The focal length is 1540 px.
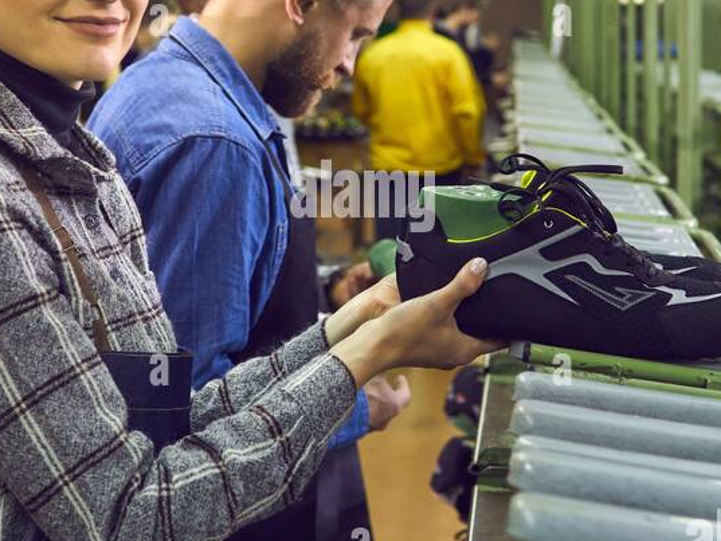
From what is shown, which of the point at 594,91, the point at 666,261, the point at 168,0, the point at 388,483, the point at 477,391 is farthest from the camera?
the point at 594,91

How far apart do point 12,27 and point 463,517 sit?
1651mm

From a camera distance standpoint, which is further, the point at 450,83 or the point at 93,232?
the point at 450,83

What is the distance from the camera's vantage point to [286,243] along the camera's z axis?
7.13 feet

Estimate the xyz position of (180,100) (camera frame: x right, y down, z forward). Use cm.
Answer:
(-24, -23, 205)

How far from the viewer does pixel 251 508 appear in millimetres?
1431

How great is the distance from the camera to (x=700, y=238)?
274cm

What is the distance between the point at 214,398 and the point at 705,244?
1256mm

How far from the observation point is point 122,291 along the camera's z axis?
1.53 m

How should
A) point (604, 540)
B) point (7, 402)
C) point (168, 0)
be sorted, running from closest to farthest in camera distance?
point (604, 540) → point (7, 402) → point (168, 0)

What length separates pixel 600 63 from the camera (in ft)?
41.7

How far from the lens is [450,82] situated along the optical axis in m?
7.56

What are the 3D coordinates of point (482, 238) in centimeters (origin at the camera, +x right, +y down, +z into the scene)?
(12, -3, 156)

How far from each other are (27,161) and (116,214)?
0.18m

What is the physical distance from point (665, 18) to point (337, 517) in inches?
195

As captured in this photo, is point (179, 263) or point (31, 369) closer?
point (31, 369)

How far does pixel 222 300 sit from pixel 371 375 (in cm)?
47

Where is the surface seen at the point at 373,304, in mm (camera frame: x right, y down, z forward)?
(15, 37, 1708)

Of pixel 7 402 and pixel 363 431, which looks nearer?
pixel 7 402

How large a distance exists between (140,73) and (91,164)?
60 cm

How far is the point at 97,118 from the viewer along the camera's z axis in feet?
7.12

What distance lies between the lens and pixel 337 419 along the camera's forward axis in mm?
1484

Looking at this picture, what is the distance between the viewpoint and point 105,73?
1.57 m
